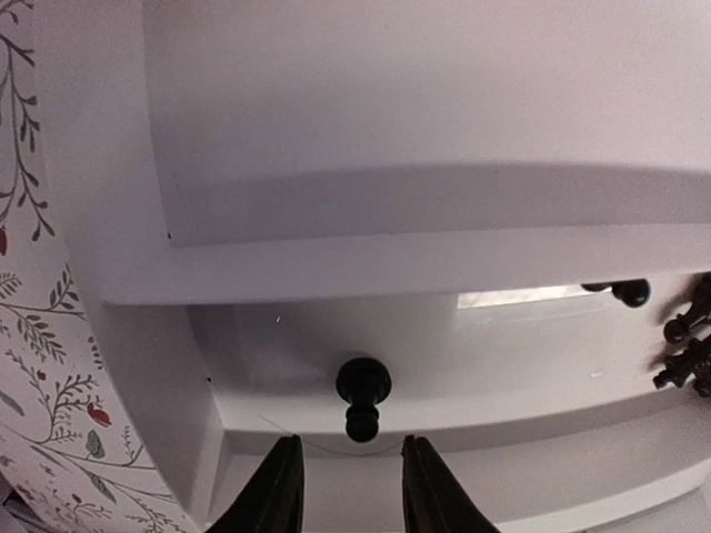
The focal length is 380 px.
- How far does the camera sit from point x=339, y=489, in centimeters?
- approx. 10.8 centimeters
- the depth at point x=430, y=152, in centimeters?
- approx. 8.4 centimeters
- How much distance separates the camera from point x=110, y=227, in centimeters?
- approx. 7.1 centimeters
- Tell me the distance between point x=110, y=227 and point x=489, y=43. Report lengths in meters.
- approx. 0.094 meters
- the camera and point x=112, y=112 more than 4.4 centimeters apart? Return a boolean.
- true
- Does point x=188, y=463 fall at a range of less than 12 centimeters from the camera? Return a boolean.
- true
